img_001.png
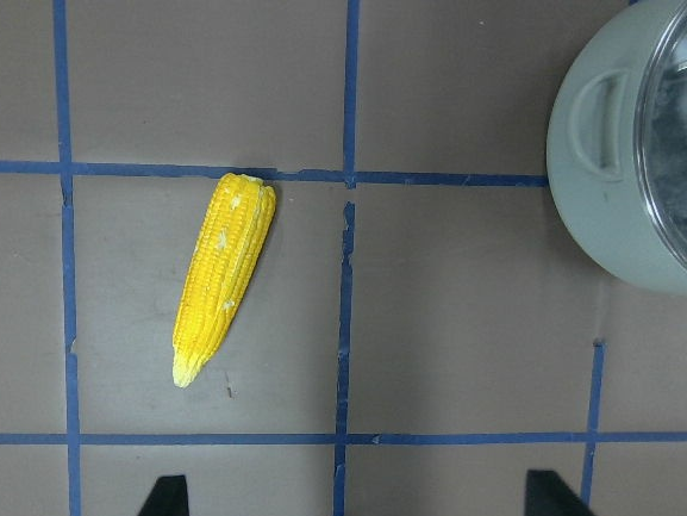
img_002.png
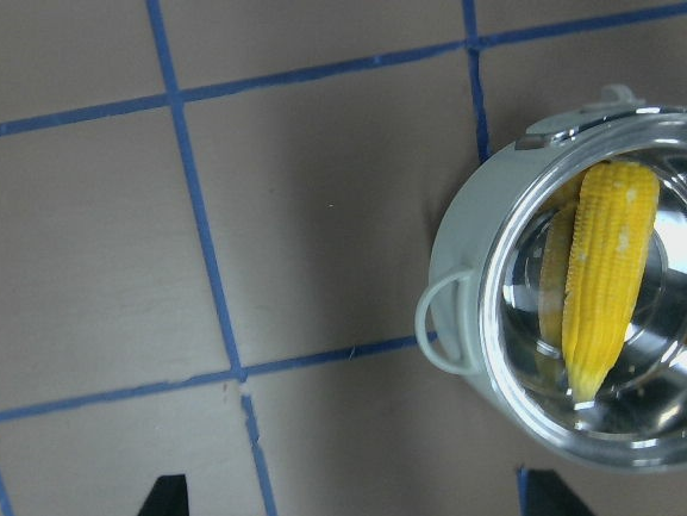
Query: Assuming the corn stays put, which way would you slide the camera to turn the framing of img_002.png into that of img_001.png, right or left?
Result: right
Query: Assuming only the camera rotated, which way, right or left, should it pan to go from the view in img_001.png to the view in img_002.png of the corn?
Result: left
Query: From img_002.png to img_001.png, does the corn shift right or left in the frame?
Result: left
